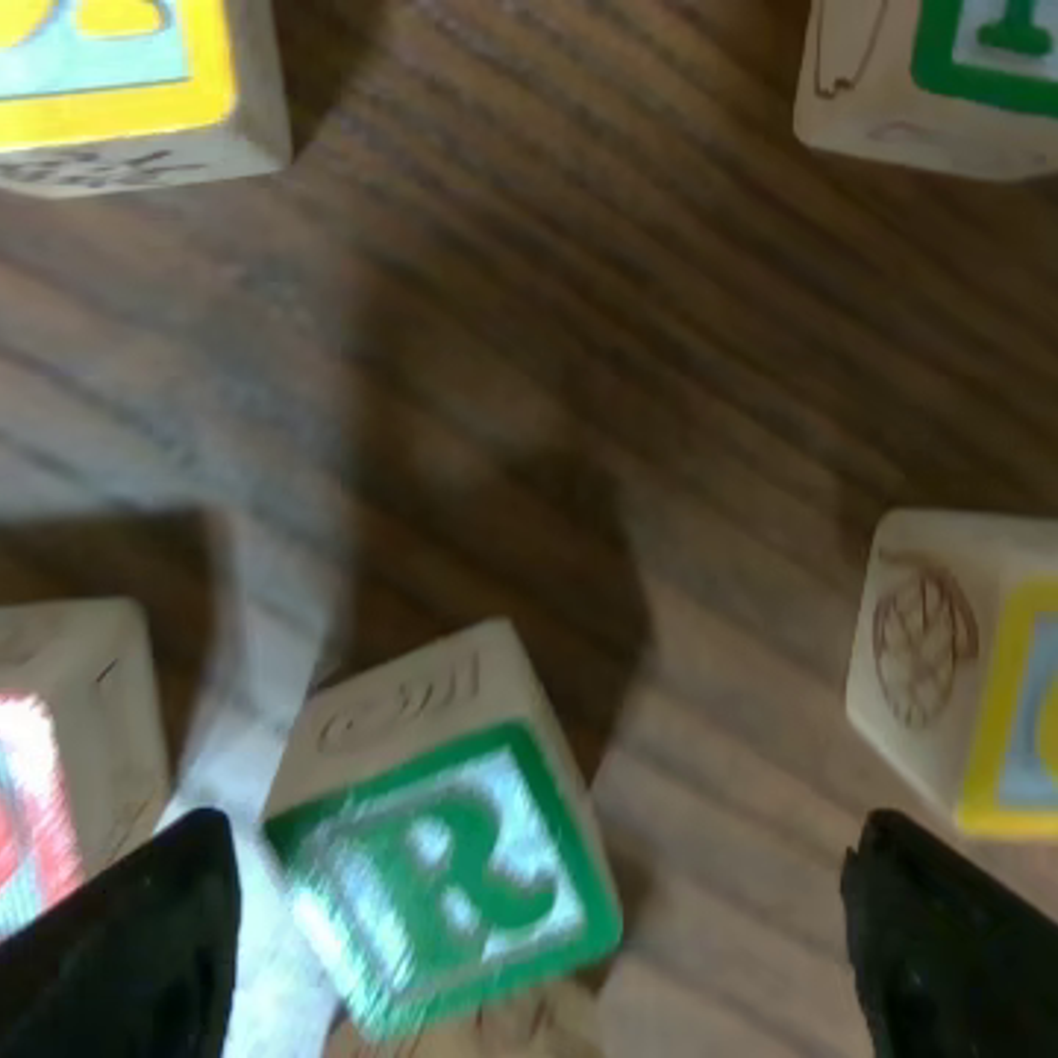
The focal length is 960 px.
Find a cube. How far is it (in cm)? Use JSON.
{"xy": [433, 839], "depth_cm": 9.7}
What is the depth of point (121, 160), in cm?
9.0
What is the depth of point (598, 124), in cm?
11.1
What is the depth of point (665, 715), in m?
0.129
